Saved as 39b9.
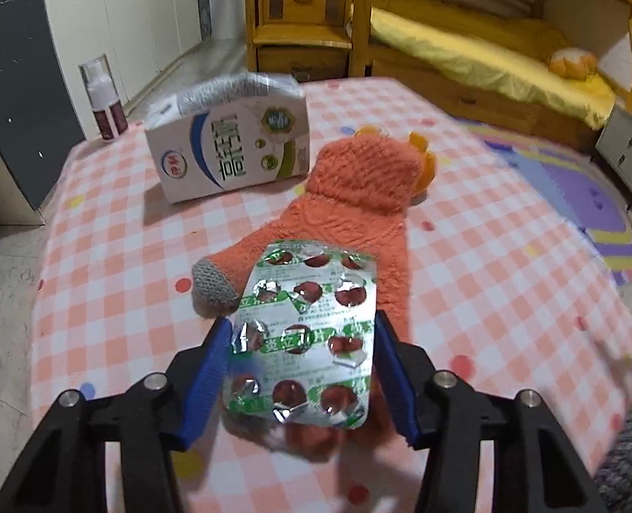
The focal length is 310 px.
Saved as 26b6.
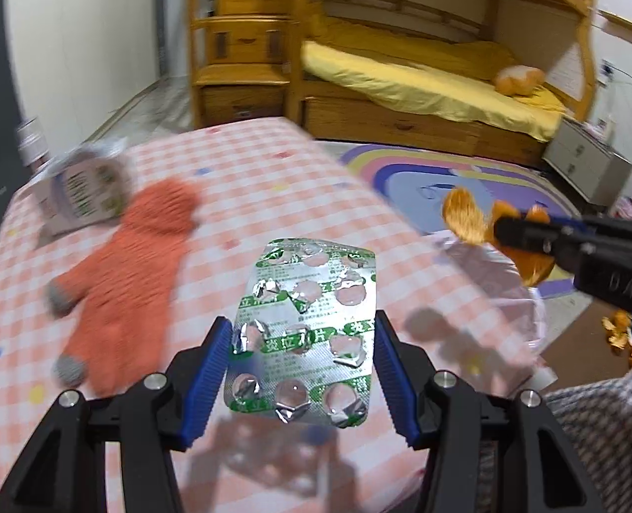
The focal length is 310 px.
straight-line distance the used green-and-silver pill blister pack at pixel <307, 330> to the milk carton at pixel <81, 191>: 249 mm
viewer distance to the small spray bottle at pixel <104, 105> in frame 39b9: 222 mm
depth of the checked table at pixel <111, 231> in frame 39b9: 180 mm
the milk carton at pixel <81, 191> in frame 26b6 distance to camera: 214 mm
